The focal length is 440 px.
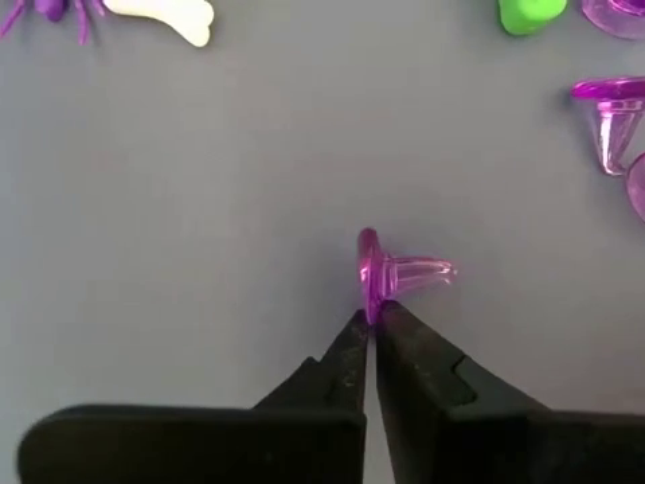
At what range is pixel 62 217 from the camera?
0.344 ft

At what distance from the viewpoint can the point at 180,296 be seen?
4.22 inches

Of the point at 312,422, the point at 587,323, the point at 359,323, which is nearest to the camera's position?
the point at 312,422

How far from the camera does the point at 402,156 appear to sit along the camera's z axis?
10.5 centimetres

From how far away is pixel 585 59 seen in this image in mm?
103

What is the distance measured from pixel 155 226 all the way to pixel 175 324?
2.5 cm

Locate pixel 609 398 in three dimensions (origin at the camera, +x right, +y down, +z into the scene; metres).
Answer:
(0.073, 0.040, 0.111)

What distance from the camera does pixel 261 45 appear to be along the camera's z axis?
4.01 inches

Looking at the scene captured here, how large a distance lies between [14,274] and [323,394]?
0.296 ft

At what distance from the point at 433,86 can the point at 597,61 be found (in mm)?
39

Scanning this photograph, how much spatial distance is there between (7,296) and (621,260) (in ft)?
0.502

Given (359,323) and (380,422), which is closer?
(359,323)

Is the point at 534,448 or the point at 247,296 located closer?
the point at 534,448

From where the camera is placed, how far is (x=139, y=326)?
4.24 inches

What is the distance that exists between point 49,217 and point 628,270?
0.470 ft

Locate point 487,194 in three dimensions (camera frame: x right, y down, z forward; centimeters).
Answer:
(4.0, -1.2, 10.6)

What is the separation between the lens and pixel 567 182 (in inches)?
4.16

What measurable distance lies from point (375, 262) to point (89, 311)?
0.237 feet

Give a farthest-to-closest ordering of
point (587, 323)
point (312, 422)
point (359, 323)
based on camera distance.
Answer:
point (587, 323)
point (359, 323)
point (312, 422)

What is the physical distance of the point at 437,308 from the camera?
0.108 metres

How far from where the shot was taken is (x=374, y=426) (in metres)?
0.111

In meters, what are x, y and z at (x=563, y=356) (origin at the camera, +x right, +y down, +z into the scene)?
(0.061, 0.029, 0.110)

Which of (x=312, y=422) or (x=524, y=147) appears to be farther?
(x=524, y=147)
